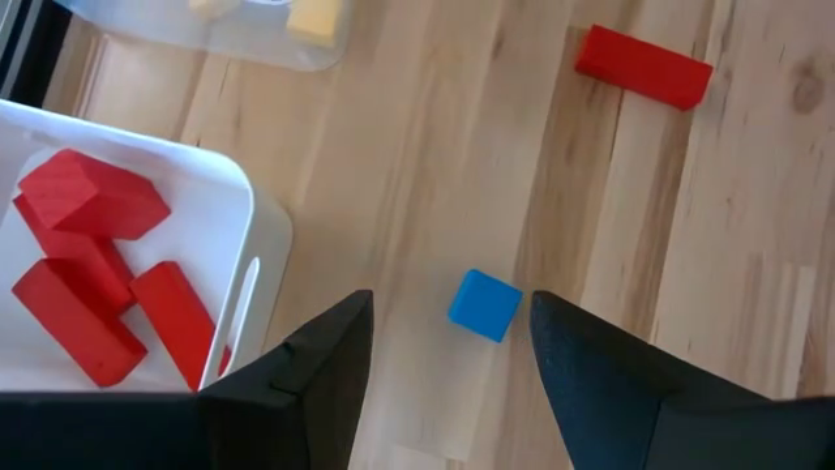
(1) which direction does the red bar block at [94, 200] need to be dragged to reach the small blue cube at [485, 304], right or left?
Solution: Right
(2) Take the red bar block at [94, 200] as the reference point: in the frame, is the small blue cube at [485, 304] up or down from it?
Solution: Down
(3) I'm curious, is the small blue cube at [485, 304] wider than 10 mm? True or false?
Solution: True
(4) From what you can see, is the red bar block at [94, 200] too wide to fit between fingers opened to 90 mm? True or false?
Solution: False
